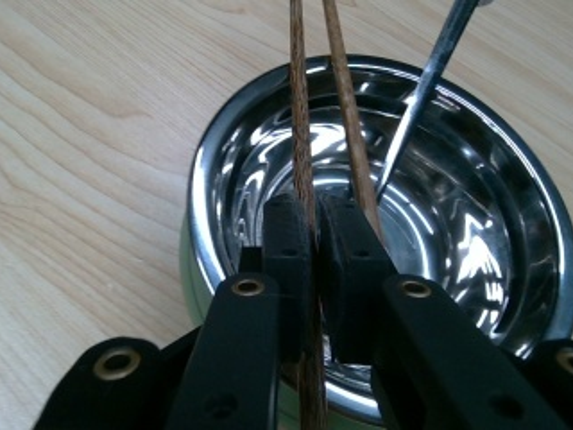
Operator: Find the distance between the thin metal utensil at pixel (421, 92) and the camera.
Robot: 162 millimetres.
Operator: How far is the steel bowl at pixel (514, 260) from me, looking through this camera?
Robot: 150 millimetres.
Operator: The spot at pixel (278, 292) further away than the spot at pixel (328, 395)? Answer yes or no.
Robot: No.
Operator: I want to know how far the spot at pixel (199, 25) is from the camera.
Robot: 227 millimetres.
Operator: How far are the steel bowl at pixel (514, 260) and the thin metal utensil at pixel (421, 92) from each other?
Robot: 76 millimetres.
